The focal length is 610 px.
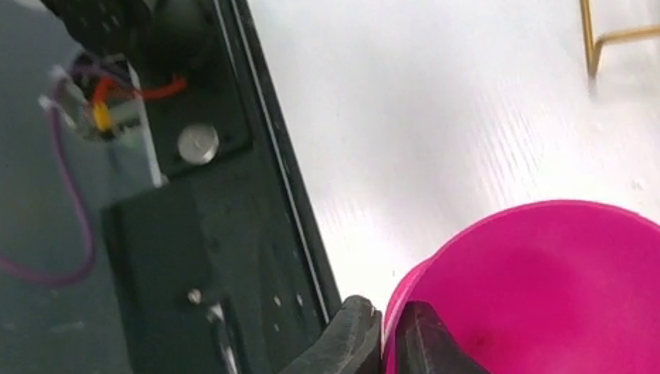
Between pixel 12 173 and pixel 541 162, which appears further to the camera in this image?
pixel 12 173

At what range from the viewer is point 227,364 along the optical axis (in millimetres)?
392

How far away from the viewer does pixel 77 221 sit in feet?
1.525

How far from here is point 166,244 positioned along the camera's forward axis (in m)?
0.432

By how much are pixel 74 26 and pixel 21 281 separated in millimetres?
196

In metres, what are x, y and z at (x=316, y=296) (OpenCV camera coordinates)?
(-0.008, 0.070, 0.389)

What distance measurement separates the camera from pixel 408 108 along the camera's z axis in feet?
1.355

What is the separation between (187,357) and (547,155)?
10.43 inches

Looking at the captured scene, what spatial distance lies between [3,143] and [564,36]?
429 millimetres

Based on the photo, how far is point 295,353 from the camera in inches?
14.98

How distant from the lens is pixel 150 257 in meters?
0.433

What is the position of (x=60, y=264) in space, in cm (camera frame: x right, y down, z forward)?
(-19.2, 5.7, 45.8)

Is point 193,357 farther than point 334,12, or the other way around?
point 334,12

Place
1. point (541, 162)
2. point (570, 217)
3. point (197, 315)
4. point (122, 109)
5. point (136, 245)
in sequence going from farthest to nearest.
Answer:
point (122, 109), point (136, 245), point (197, 315), point (541, 162), point (570, 217)

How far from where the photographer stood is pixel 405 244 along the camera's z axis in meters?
0.385

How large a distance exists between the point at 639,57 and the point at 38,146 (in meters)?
0.438

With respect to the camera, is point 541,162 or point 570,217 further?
point 541,162

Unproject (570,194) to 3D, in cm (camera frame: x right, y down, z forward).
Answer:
(14.7, 0.5, 36.2)

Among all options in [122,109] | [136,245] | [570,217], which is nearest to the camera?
[570,217]

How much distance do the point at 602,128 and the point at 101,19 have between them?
0.304 m

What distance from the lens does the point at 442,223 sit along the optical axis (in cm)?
38.2

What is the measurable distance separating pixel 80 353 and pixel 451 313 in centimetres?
35.6

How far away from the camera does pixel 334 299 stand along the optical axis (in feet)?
1.269
